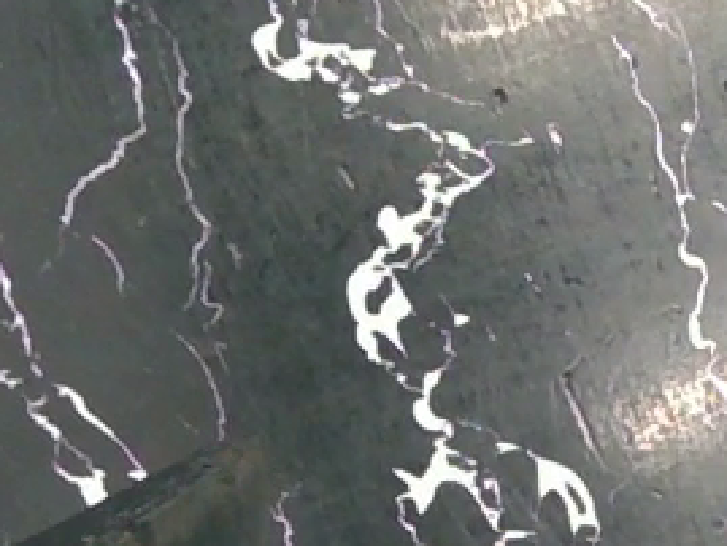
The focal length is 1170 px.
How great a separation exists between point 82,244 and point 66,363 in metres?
0.032

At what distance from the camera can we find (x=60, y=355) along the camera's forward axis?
336 mm

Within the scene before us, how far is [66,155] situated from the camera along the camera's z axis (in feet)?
1.086

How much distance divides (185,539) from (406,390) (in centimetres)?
20.5

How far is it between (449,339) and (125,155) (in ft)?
0.322

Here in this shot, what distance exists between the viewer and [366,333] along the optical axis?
0.330 meters

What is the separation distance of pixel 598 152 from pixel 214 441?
13.2 centimetres

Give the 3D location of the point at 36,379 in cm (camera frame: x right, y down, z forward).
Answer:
(-8.4, 2.9, 33.7)

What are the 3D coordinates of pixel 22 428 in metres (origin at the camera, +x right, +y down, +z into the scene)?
(-0.088, 0.042, 0.338)

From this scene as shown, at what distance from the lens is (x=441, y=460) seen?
0.332 m

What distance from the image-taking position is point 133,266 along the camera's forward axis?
13.09 inches

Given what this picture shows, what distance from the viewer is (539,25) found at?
12.60 inches

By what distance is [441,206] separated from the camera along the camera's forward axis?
0.326m

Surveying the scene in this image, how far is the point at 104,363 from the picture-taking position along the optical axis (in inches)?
13.19

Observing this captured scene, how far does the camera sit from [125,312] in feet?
1.095

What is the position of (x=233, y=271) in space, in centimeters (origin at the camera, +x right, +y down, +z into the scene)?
(-3.3, 0.0, 33.1)

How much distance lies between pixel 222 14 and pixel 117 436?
117mm
